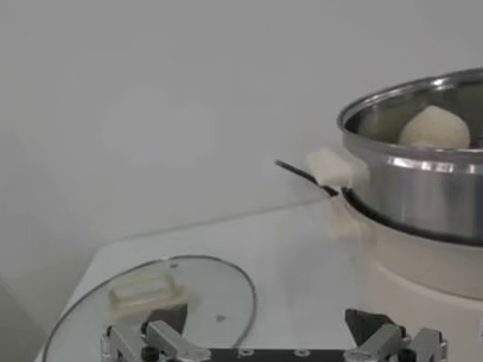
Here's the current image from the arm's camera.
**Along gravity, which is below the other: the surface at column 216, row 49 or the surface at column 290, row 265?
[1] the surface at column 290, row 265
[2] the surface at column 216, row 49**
[1] the surface at column 290, row 265

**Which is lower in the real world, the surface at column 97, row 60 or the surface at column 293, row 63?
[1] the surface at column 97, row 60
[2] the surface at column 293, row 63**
[2] the surface at column 293, row 63

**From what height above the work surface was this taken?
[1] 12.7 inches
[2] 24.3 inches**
[1] 12.7 inches

